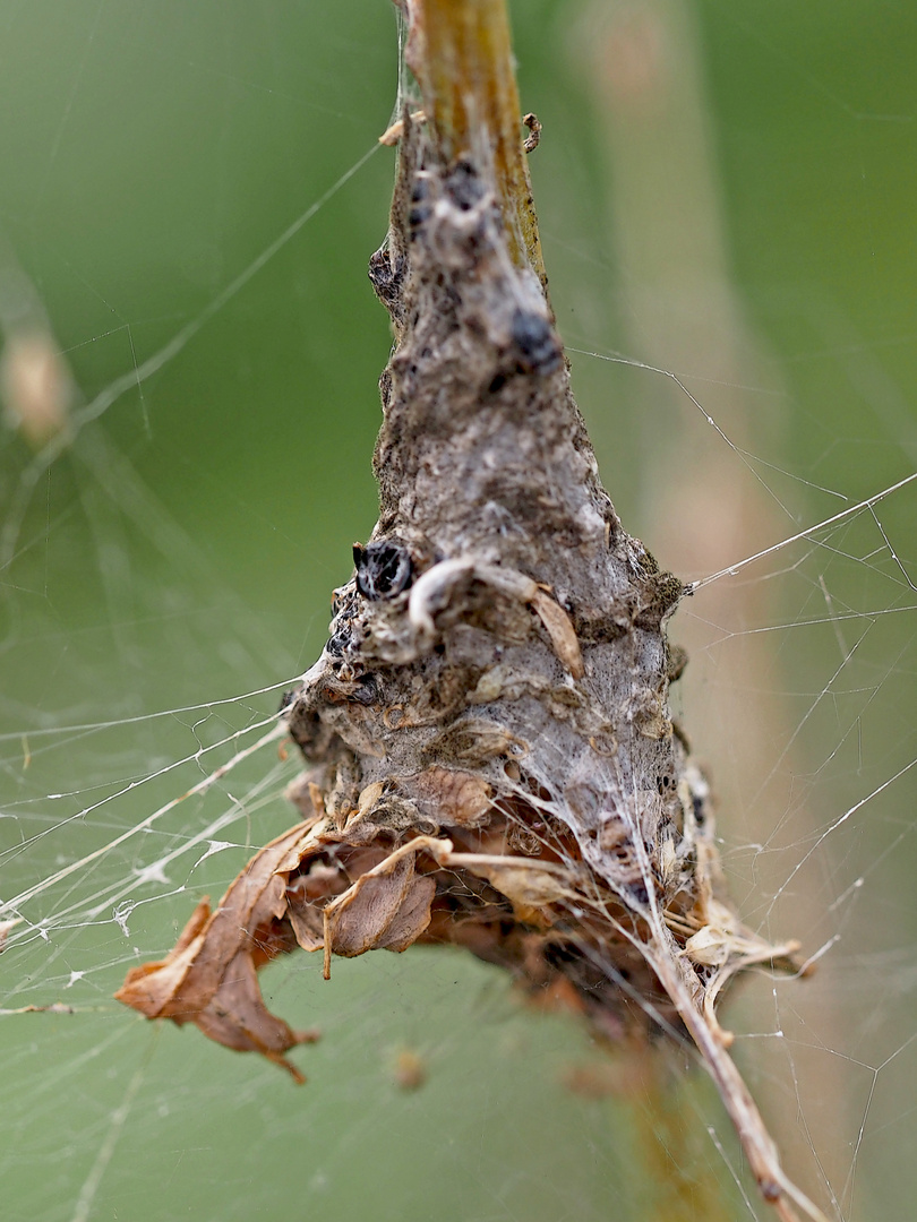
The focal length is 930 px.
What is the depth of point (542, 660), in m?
0.050
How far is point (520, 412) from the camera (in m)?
0.044
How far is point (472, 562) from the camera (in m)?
0.047
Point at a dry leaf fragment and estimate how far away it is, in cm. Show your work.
Pixel: (228, 962)
Edge pixels: (198, 1025), (296, 825)
Size in pixels = sqrt((296 - 198)**2 + (1025 - 825)**2) = 223 px
Actual size ~ 1.3 cm
Distance from the camera = focal length * actual size / size in pixels = 930 * 1.3 / 223 = 5.4 cm
